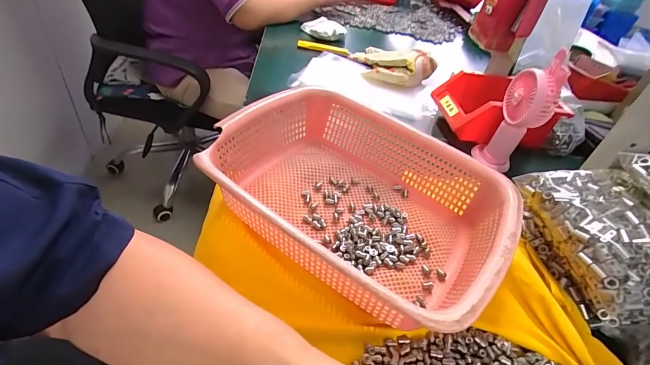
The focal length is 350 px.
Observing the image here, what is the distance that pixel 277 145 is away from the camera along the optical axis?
44.4 centimetres

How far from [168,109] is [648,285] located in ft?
3.631

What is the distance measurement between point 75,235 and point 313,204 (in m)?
0.228

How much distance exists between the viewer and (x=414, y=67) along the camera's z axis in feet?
2.036

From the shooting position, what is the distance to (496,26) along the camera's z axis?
0.584m

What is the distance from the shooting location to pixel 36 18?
1034mm

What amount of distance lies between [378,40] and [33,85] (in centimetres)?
114.1

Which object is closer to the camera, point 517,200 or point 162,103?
point 517,200

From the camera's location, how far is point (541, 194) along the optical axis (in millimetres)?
368

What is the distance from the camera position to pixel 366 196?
1.379 ft

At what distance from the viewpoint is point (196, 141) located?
144.9cm

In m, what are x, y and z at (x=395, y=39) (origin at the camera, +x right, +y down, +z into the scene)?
(0.205, -0.417, 1.007)

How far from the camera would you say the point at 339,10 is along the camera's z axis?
1050mm

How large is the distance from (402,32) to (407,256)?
2.720 ft

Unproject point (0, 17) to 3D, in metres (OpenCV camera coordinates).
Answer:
(-0.967, -0.495, 1.033)

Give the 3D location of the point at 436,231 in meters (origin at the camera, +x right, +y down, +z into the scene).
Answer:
(0.127, 0.056, 0.395)

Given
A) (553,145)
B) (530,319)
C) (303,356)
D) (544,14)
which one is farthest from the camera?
(544,14)

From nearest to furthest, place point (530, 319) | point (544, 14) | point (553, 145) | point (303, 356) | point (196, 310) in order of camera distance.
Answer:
point (303, 356)
point (196, 310)
point (530, 319)
point (553, 145)
point (544, 14)

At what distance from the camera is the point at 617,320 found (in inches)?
12.53

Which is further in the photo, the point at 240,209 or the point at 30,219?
the point at 240,209

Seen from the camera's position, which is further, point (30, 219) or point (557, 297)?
point (557, 297)

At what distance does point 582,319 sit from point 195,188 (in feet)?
4.661

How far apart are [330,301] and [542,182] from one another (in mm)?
261
